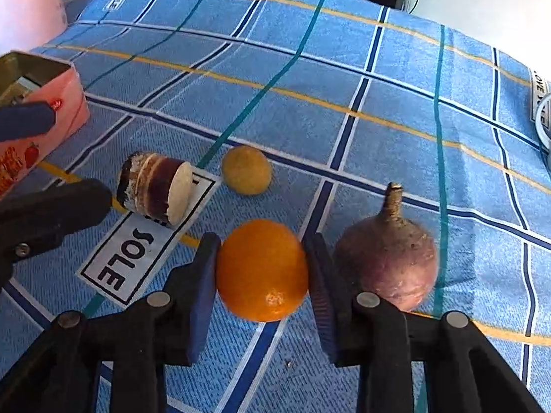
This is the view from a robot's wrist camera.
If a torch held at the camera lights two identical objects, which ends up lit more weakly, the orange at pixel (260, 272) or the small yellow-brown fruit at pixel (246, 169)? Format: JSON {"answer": "the small yellow-brown fruit"}
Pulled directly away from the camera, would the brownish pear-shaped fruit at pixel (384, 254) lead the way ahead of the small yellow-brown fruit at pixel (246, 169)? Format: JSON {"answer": "no"}
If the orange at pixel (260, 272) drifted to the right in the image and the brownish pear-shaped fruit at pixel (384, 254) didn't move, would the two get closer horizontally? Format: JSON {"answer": "yes"}
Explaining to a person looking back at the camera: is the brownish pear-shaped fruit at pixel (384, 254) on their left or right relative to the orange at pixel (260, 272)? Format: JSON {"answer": "left"}
